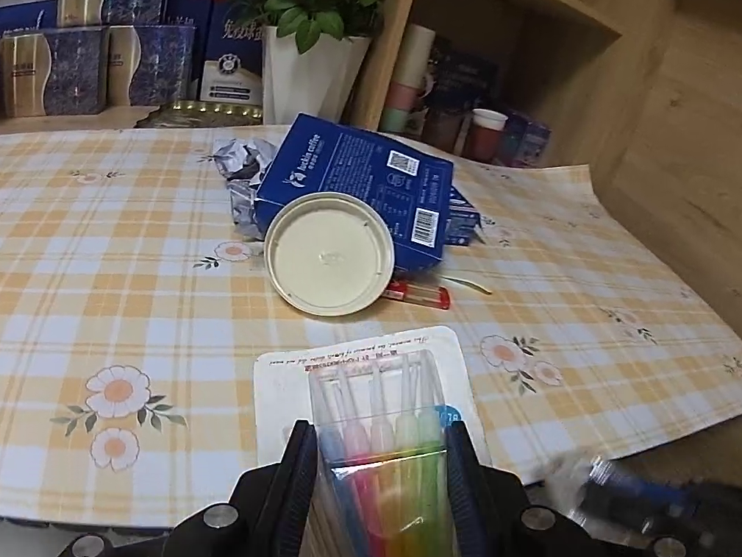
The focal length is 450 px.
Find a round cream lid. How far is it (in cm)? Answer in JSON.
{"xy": [329, 249], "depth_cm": 32.8}
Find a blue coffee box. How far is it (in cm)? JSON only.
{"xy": [398, 179], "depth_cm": 37.7}
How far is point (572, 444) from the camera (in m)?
0.28
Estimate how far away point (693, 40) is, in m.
0.59
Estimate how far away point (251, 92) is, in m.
0.81
